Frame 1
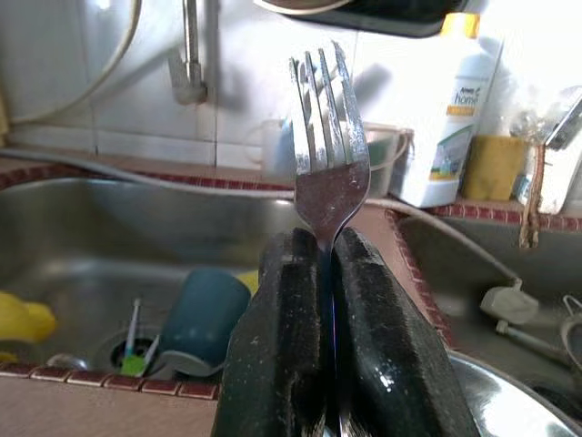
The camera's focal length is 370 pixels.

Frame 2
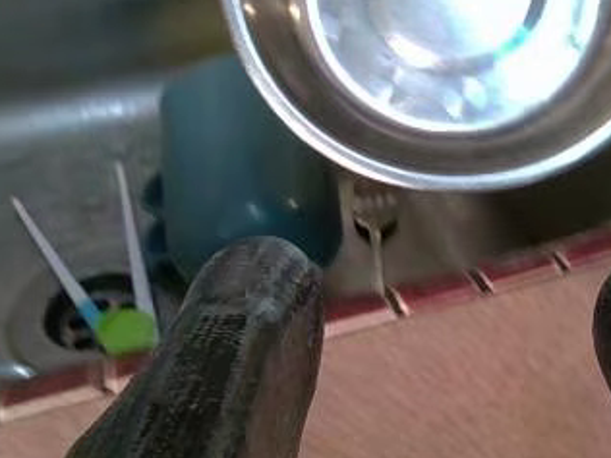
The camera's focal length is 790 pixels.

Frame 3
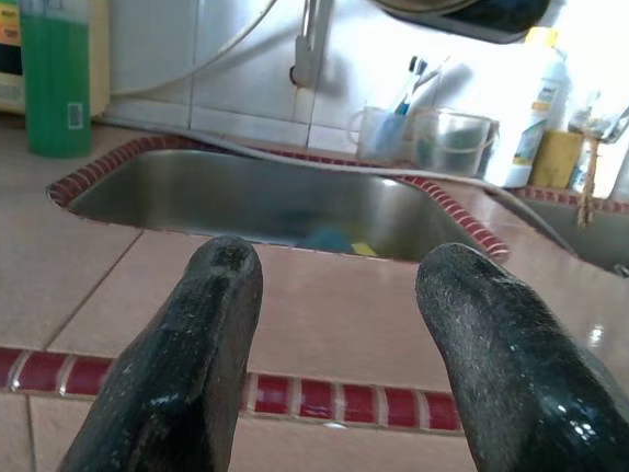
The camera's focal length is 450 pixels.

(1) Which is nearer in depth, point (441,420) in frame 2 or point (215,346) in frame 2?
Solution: point (215,346) in frame 2
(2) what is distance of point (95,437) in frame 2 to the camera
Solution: about 6.8 cm
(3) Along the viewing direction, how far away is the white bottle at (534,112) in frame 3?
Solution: about 62.8 cm
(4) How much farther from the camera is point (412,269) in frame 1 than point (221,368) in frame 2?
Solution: 26.9 cm
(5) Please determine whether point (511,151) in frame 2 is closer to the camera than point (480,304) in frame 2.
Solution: no
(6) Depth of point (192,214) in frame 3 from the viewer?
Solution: about 64.1 cm
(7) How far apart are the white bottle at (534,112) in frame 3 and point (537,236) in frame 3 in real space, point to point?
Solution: about 24.2 cm
